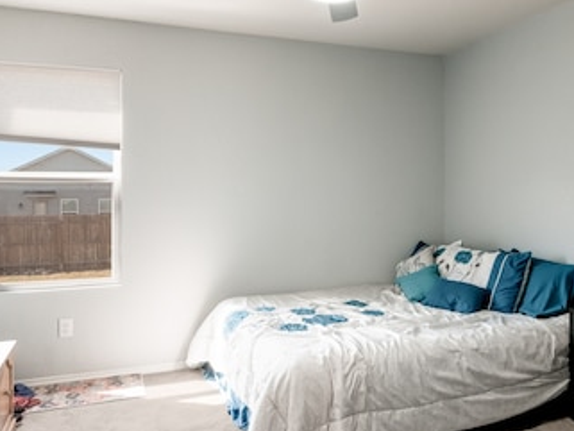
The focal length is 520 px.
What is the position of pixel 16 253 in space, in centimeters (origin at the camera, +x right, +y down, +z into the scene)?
(-190, 26, 373)

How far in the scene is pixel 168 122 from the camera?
3869 mm

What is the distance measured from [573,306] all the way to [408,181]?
1.77m

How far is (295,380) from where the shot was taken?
8.00 ft

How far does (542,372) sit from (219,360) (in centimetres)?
197

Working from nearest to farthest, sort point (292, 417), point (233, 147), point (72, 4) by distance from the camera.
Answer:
point (292, 417) → point (72, 4) → point (233, 147)

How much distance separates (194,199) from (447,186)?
227 centimetres

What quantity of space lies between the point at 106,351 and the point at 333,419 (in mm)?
1975

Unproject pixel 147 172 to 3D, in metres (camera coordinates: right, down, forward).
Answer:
(-1.02, -0.32, 3.82)

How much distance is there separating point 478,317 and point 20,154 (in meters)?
3.25

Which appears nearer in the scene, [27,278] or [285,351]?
[285,351]

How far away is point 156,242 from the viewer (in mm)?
3860

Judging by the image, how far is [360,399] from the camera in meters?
2.55

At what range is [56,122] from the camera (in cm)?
367

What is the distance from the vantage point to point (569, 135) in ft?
11.1

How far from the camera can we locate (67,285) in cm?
373

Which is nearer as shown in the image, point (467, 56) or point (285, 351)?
point (285, 351)

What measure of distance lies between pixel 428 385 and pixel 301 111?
7.86 ft

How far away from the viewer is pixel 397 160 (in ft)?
14.9

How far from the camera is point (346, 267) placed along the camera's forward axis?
442 cm

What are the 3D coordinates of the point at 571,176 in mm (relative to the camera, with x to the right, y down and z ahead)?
(1898, -264, 3383)

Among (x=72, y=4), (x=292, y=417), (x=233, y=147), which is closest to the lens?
(x=292, y=417)

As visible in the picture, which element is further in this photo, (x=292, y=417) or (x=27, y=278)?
(x=27, y=278)
